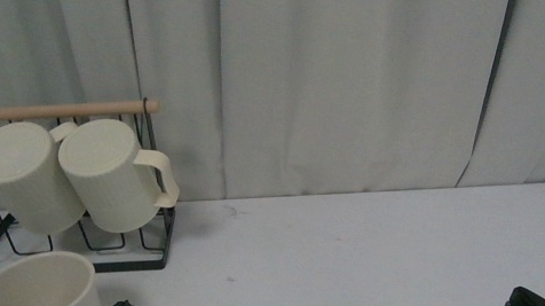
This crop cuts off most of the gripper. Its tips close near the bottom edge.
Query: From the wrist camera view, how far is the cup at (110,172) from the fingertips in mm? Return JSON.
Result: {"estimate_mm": 355}
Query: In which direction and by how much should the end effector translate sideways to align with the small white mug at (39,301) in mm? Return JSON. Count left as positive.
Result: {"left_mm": 215}
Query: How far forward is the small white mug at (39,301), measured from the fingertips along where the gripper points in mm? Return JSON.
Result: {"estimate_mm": 239}
